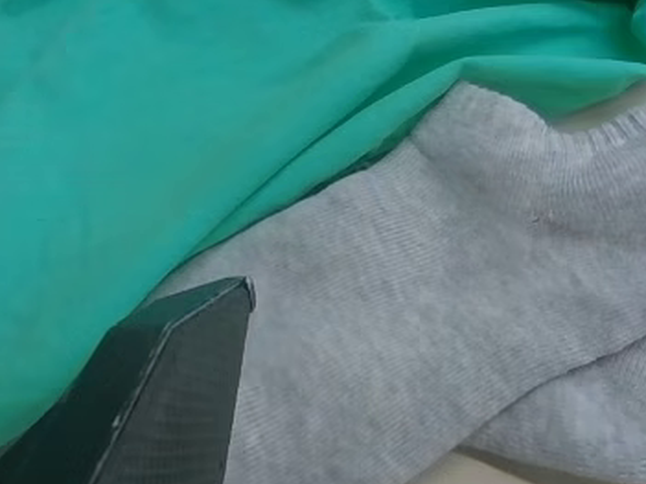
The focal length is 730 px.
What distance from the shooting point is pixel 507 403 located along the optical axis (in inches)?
5.89

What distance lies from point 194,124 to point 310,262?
73 mm

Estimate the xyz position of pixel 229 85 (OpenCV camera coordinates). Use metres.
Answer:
(-0.029, -0.050, 0.237)

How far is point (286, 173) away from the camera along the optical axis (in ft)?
0.653

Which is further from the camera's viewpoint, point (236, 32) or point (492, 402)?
point (236, 32)

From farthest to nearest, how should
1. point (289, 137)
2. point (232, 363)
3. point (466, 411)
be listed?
point (289, 137) → point (466, 411) → point (232, 363)

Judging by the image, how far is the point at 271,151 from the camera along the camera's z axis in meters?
0.200

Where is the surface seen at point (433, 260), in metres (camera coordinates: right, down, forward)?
(0.027, 0.004, 0.173)

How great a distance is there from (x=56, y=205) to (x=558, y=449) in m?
0.151

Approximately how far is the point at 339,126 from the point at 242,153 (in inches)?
1.11

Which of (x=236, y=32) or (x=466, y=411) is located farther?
(x=236, y=32)

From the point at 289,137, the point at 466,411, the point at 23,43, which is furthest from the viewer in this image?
the point at 23,43

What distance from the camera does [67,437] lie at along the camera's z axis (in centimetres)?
6.6

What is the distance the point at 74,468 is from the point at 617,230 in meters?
0.139

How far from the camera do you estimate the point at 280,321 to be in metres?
0.168

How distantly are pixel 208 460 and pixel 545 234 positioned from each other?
0.113m

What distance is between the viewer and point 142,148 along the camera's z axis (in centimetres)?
22.4

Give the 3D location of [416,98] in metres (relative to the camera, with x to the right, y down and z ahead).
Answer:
(0.027, -0.041, 0.204)

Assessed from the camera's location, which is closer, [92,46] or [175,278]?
[175,278]

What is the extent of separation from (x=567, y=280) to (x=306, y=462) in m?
0.071

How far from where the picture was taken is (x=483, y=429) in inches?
6.02

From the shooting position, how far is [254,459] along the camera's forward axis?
0.148 m

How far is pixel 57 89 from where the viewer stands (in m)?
0.250
